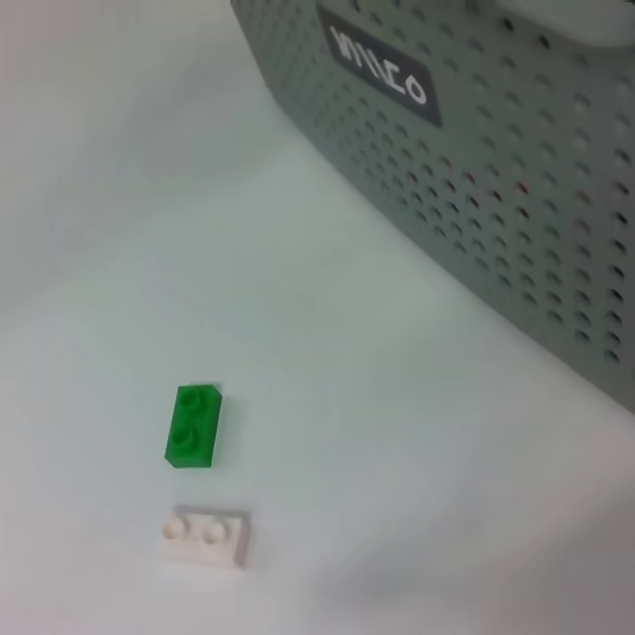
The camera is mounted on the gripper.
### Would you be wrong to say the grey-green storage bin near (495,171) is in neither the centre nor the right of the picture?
yes

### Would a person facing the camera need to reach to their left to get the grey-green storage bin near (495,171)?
yes

